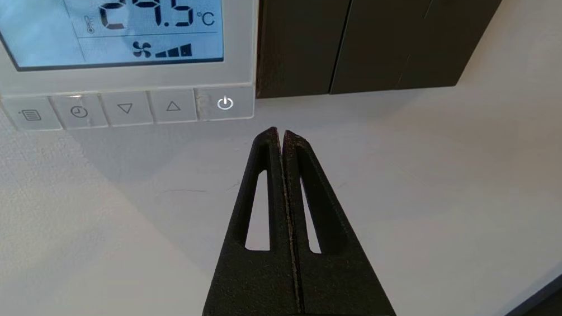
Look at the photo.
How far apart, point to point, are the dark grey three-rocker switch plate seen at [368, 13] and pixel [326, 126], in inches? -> 2.1 in
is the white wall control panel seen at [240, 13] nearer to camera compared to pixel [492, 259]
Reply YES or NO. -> YES
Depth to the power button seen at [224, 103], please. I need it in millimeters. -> 128 mm
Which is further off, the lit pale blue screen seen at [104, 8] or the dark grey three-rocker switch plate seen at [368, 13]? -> the dark grey three-rocker switch plate
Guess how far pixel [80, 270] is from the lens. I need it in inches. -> 8.5 in
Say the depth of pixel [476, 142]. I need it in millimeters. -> 188 mm
